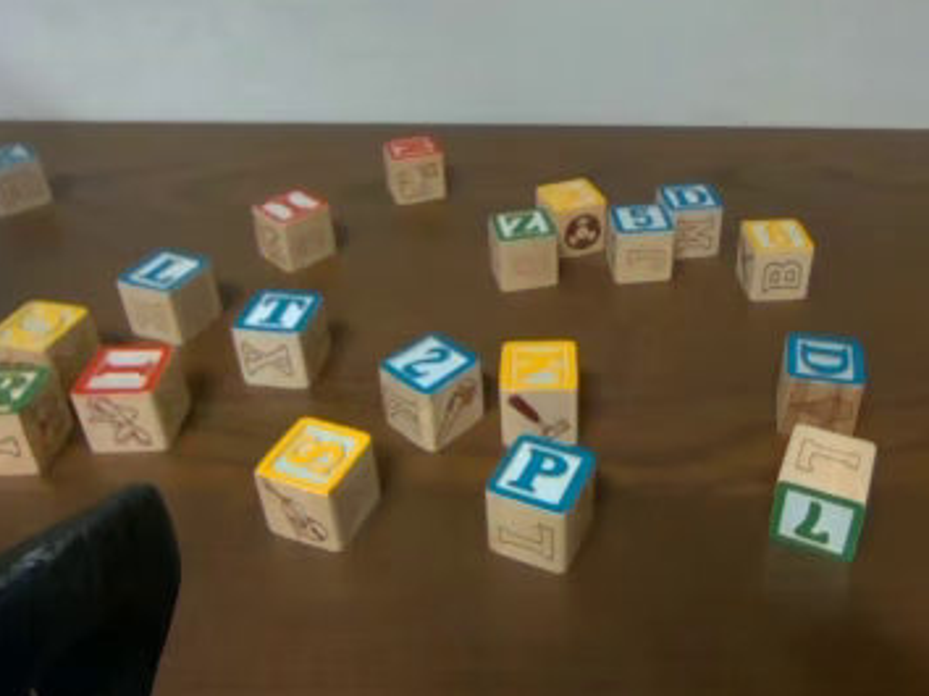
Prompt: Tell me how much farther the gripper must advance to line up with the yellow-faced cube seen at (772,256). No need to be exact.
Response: Around 316 mm.

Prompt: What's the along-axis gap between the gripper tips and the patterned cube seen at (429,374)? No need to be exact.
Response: Around 212 mm.

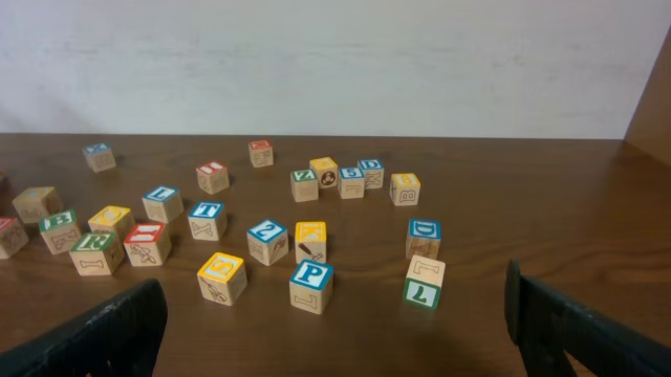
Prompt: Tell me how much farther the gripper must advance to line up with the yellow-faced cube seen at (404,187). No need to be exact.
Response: Around 316 mm.

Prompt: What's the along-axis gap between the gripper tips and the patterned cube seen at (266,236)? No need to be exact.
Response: Around 210 mm.

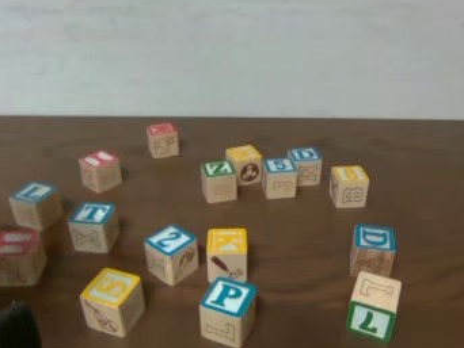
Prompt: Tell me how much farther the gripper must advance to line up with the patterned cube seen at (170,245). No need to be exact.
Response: Around 212 mm.

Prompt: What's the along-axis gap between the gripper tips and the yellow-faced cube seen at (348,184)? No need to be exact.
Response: Around 317 mm.

